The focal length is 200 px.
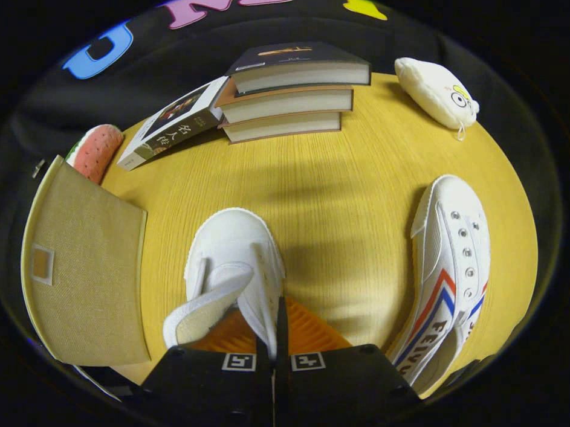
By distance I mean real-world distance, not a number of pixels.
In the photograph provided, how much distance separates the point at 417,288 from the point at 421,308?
0.024 m

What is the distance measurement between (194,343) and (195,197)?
8.63 inches

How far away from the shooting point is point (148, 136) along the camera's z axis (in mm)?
267

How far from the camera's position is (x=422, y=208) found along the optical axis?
0.156 m

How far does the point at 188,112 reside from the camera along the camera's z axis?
0.781ft

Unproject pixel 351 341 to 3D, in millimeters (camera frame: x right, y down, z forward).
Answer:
(65, 135, 140)

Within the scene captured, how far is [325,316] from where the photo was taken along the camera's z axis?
158 millimetres

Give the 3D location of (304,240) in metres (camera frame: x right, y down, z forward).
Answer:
(0.020, 0.031, 0.197)

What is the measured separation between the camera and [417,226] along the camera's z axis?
15.6 cm

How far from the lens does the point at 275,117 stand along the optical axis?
9.35 inches

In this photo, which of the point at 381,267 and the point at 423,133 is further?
the point at 423,133

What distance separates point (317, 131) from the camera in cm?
26.4

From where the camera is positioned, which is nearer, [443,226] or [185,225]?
[443,226]

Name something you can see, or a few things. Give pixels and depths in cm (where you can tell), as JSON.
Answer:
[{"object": "pink strawberry-like plush", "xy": [97, 151]}, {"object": "beige fabric storage box", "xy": [87, 275]}, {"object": "white canvas shoe", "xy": [236, 257]}, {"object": "yellow table", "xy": [341, 197], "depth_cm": 21.1}, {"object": "white plush toy", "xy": [435, 91]}, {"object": "tongue", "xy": [202, 311]}]

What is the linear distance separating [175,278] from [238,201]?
135 millimetres

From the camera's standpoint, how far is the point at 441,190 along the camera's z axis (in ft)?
0.475

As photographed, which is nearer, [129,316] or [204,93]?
[129,316]

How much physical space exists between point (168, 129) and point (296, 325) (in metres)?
0.331
